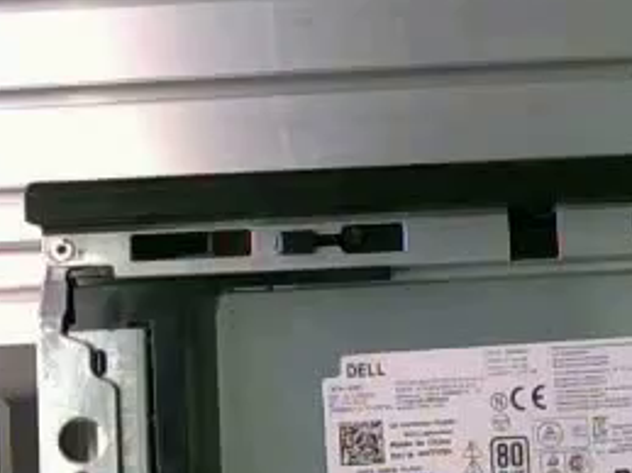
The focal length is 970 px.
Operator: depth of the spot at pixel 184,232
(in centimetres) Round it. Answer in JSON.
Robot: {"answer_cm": 22}
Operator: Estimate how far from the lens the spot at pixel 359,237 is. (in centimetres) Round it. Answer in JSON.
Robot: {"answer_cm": 22}
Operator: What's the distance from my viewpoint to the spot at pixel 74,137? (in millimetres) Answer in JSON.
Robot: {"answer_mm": 403}
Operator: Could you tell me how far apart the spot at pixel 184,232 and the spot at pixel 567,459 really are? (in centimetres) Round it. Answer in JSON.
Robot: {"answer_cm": 10}
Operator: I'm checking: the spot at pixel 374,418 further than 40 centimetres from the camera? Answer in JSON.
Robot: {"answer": false}
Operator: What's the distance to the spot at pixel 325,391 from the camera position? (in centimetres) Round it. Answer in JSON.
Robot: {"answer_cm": 22}
